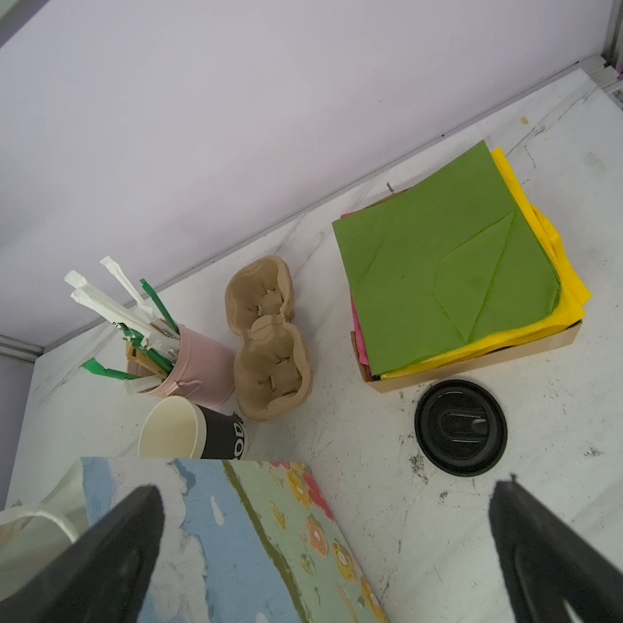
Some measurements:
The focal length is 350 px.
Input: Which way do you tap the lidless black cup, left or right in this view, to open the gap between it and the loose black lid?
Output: left
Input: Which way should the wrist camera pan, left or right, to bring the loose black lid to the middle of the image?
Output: right
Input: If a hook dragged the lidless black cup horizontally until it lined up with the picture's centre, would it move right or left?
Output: right
